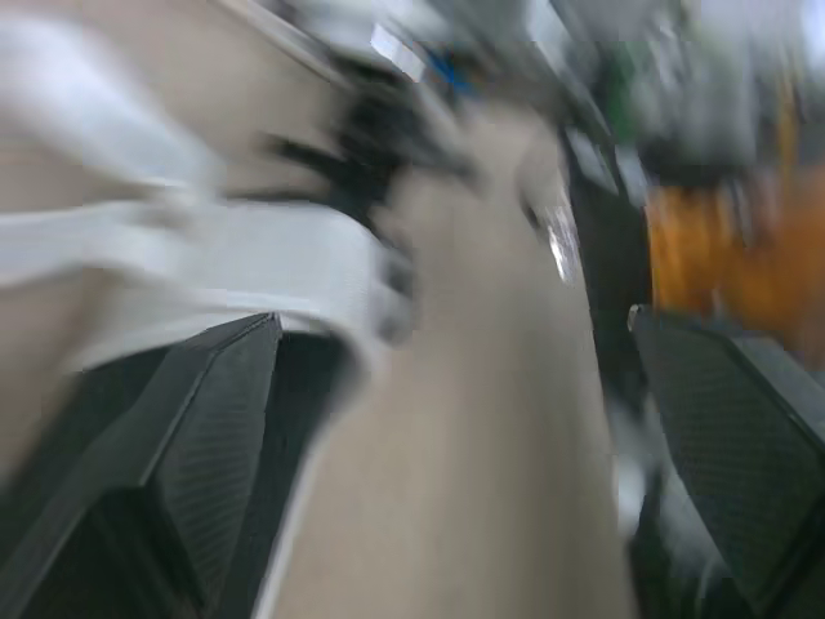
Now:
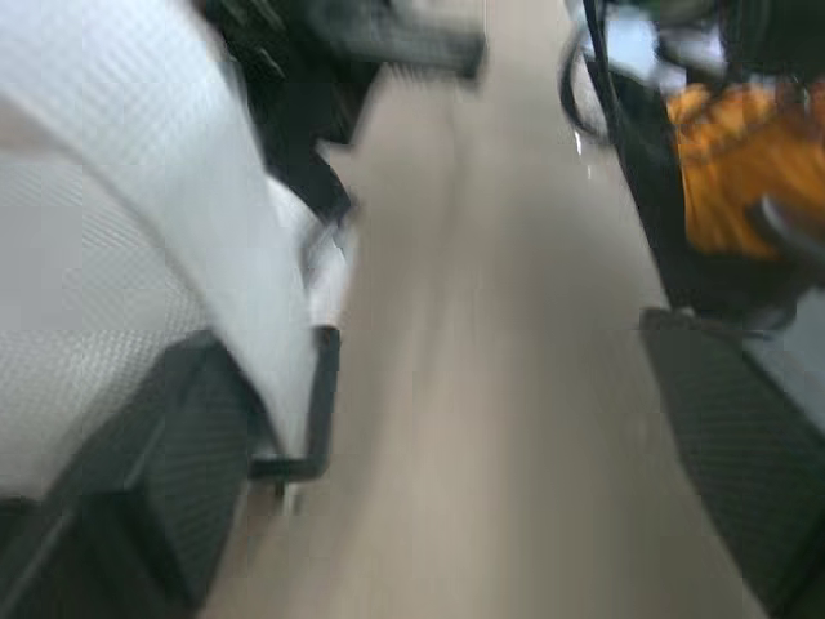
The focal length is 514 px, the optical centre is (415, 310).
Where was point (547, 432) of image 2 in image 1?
[489, 424]
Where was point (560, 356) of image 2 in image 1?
[505, 381]
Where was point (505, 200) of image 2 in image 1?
[483, 276]
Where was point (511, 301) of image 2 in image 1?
[477, 342]
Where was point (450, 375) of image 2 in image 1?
[432, 381]
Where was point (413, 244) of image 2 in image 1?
[416, 297]
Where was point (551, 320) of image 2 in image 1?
[502, 358]
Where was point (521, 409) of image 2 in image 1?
[475, 408]
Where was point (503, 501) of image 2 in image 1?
[456, 457]
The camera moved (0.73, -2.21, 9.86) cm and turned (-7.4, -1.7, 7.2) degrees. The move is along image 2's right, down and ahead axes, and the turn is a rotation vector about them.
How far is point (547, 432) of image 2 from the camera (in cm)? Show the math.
Same point in image 1: (489, 424)
Lens distortion: small
With the camera's turn undone = (489, 424) rotated by (7.4, 1.7, -7.2) degrees = (512, 346)
Disparity in y = 346 − 432 = -86 px
Pixels from centre = 346 − 310 = 36 px
Depth = (focal length × move down − pixels from centre × move ahead) / disparity = (514 × (-2.21) − 36 × 9.86) / (-86) = (-1135.94 − 354.96) / (-86) = -1490.9 / (-86) = 17.3 cm
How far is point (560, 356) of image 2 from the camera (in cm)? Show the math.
Same point in image 1: (505, 381)
Lens distortion: small
With the camera's turn undone = (505, 381) rotated by (7.4, 1.7, -7.2) degrees = (524, 302)
Disparity in y = 302 − 356 = -54 px
Pixels from centre = 302 − 310 = -8 px
Depth = (focal length × move down − pixels from centre × move ahead) / disparity = (514 × (-2.21) − (-8) × 9.86) / (-54) = (-1135.94 − (-78.88)) / (-54) = -1057.06 / (-54) = 19.6 cm
